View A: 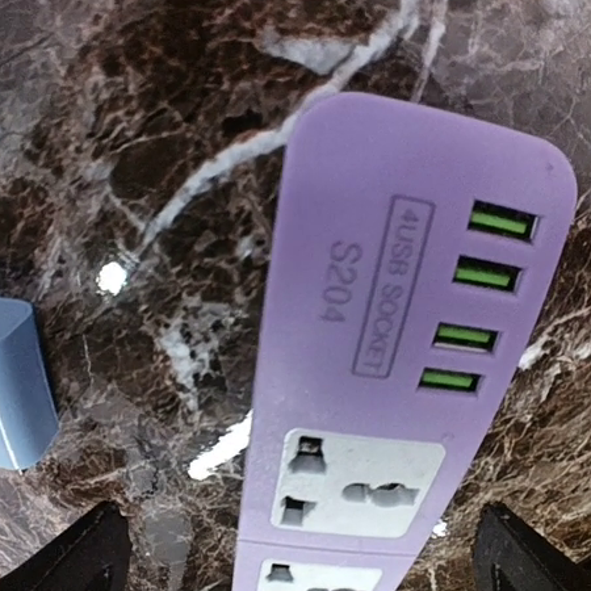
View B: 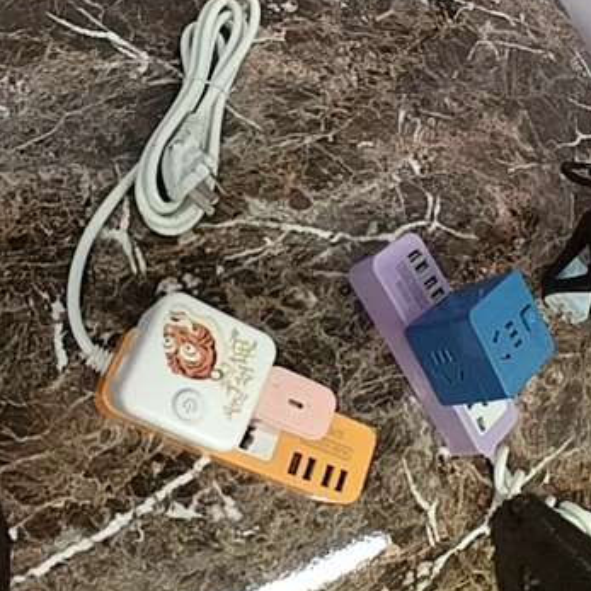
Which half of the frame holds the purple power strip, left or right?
Right.
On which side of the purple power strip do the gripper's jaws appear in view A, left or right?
Left.
